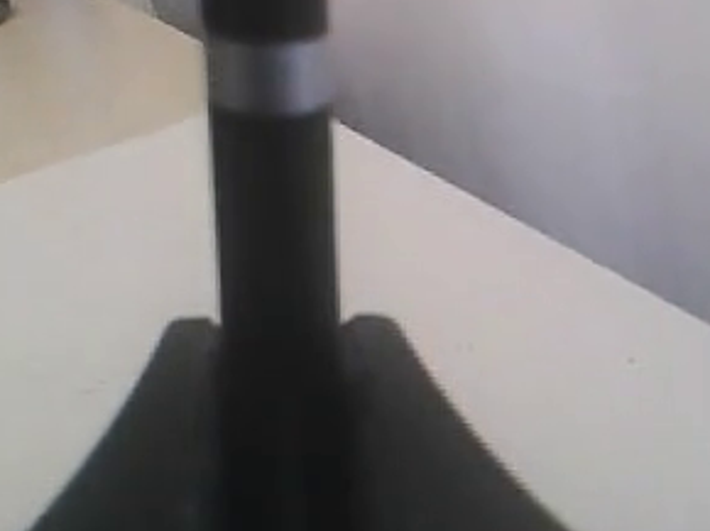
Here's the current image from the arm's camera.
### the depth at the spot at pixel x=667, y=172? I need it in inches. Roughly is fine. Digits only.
30

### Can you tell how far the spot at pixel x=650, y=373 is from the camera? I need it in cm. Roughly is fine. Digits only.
62

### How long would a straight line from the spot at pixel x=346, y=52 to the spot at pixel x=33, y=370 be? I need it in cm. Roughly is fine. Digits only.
57

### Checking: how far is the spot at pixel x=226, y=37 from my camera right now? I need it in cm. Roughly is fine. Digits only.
9

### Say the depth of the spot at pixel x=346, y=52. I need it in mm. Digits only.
1201

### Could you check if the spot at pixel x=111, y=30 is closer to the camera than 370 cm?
yes

